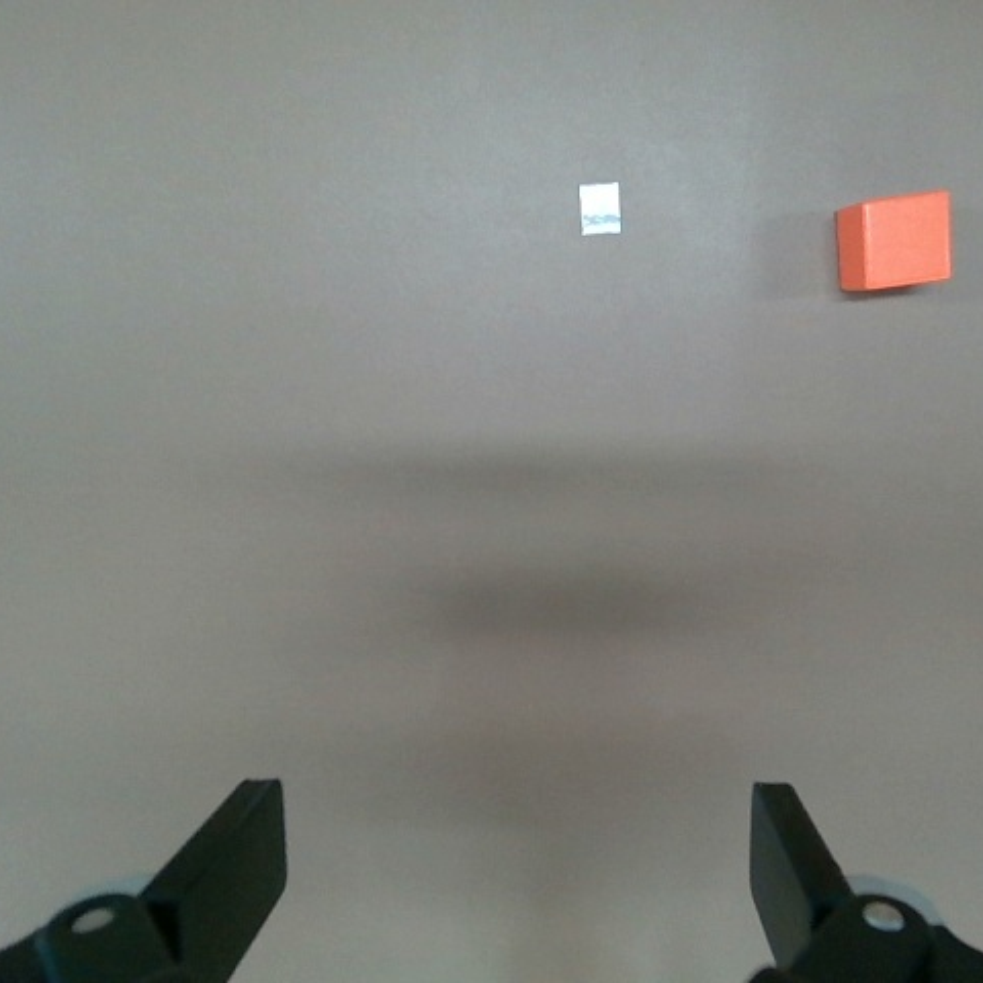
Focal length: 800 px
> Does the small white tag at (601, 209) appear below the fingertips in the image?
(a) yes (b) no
b
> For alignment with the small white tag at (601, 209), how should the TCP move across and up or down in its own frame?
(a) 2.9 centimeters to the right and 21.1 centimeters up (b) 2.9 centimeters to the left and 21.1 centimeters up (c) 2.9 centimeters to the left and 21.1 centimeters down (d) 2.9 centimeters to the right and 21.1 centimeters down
a
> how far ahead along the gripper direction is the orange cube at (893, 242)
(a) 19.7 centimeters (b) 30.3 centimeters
b
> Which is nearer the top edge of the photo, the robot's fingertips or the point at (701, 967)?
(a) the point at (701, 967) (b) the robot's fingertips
b
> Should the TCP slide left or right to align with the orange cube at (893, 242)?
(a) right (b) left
a
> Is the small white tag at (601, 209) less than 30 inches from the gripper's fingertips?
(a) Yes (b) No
a
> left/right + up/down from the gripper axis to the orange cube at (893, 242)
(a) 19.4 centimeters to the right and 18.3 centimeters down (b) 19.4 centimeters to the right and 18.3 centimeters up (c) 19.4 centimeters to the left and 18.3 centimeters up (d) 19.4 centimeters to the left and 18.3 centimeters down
b
